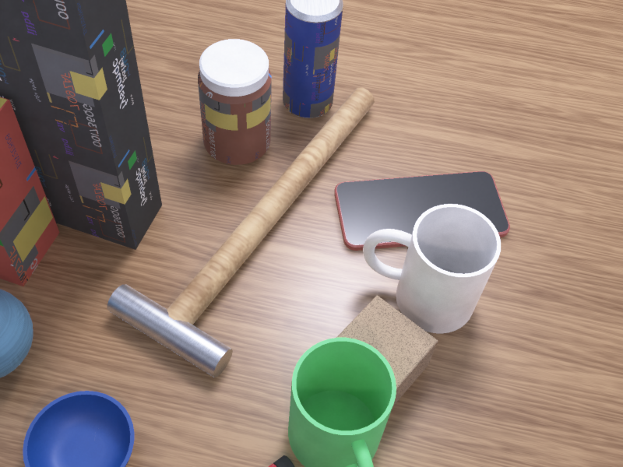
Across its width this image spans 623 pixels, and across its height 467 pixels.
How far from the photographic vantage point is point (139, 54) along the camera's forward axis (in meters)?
0.848

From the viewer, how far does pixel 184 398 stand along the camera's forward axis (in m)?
0.627

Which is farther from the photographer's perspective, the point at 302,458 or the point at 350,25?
the point at 350,25

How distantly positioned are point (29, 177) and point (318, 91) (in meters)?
0.293

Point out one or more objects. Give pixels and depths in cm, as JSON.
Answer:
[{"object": "can", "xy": [311, 55], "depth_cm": 73.2}, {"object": "mug", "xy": [450, 251], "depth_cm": 68.4}, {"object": "hammer", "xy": [234, 252], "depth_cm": 68.0}, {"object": "jar", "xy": [235, 101], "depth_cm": 69.0}]

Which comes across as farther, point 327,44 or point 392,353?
point 327,44

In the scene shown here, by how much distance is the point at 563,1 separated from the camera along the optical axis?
3.079ft

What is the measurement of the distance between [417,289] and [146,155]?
0.254 metres

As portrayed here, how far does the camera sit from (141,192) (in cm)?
67.4

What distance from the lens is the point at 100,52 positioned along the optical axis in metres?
0.525

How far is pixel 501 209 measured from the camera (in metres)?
0.743

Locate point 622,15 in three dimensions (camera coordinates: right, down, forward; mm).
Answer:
(373, -262, 930)

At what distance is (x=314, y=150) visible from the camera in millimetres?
750

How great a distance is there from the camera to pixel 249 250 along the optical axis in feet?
2.266

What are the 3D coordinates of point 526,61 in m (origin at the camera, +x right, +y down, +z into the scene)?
(0.243, -0.195, 0.875)

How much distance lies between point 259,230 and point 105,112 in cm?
19.1

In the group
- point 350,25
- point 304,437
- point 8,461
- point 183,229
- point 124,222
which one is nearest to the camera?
point 304,437

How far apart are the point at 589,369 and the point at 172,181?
417mm
